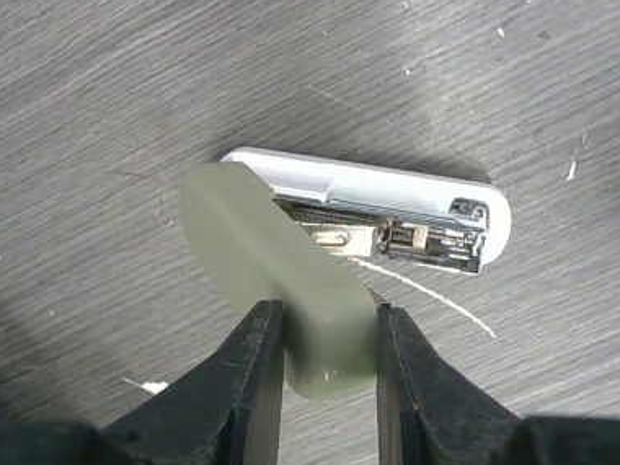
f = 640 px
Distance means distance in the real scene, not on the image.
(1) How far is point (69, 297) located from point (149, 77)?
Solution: Best guess: 97 mm.
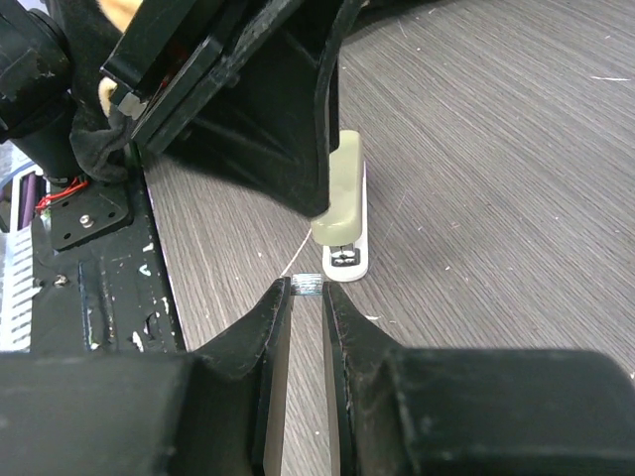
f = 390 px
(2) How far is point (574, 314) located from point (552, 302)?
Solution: Best guess: 12 mm.
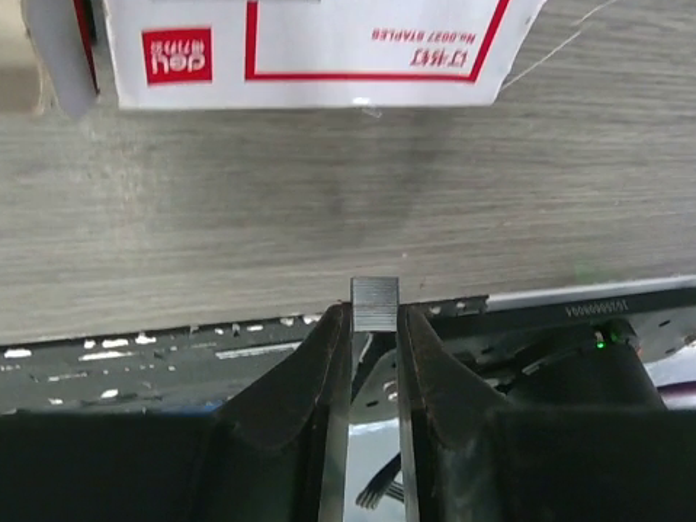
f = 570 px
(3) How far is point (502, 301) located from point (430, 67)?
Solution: Best guess: 141 mm.
